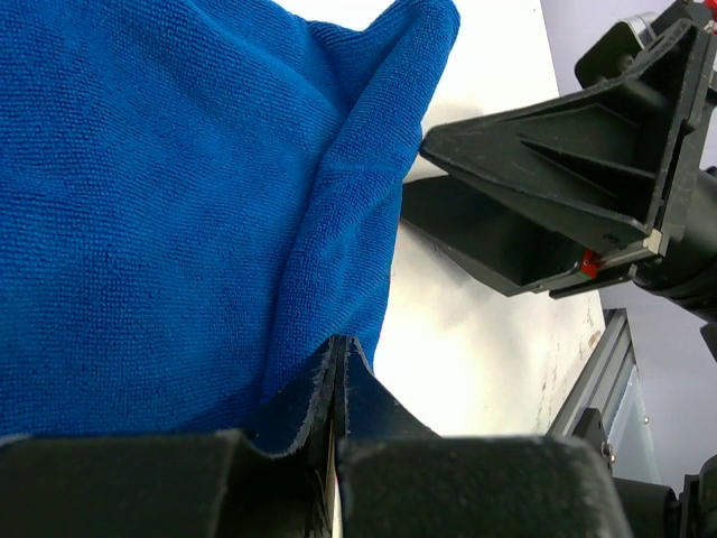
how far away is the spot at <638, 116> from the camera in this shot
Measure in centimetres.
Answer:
16.6 centimetres.
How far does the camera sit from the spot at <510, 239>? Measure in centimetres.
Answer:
21.4 centimetres.
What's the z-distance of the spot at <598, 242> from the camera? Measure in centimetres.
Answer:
15.8 centimetres.
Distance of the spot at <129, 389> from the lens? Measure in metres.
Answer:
0.103 metres.
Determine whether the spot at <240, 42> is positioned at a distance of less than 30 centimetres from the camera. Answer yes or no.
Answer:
Yes.
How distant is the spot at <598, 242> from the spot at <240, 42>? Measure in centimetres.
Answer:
14.0 centimetres.
